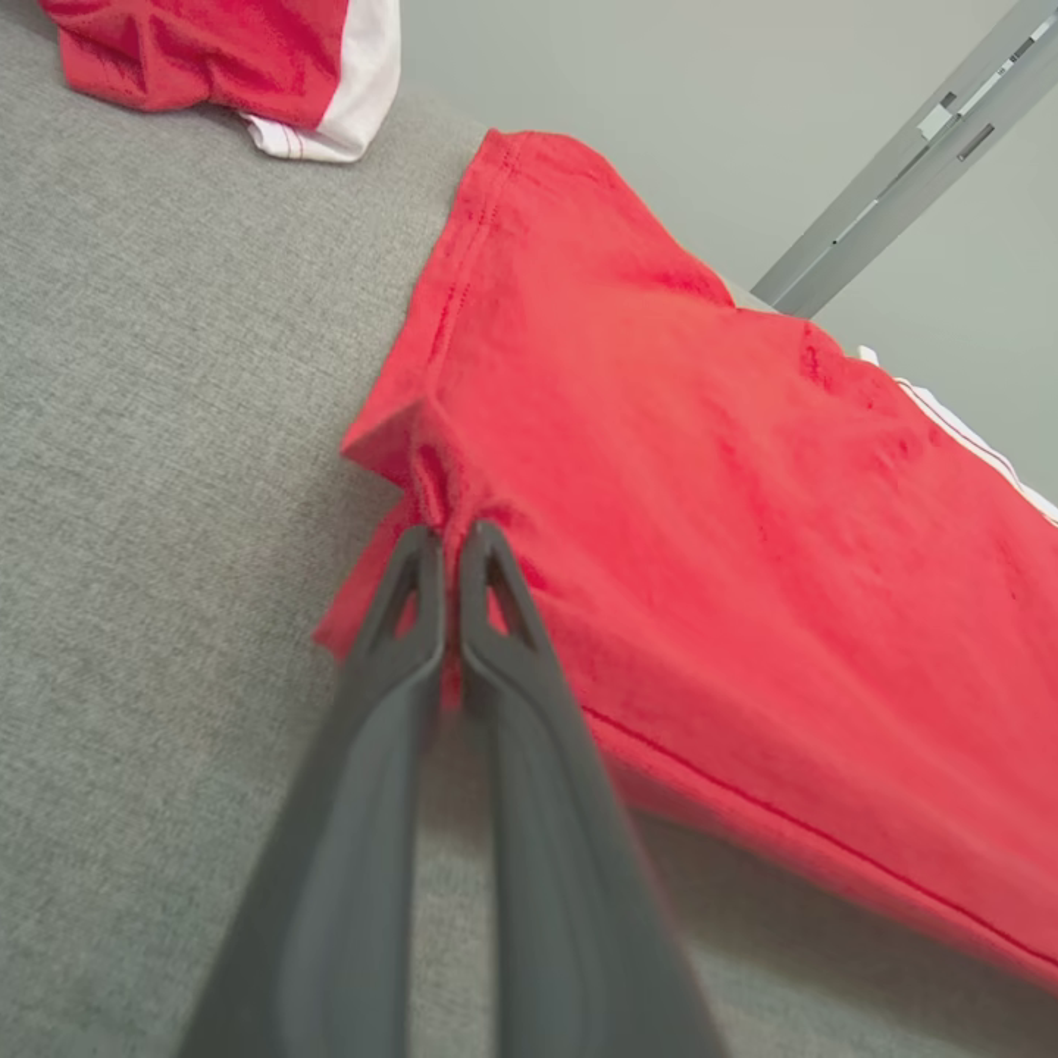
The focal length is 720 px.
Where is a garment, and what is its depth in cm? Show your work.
Position in the image: (293, 60)
Opposite edges: (68, 81), (397, 81)
Apparent size = 397 - 68 = 329 px
Physical size ≈ 11.3 cm
Distance from the camera = focal length · physical size / apparent size = 720 · 11.3 / 329 = 24.7 cm
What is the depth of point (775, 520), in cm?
24.6
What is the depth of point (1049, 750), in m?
0.24
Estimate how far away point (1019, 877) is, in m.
0.17
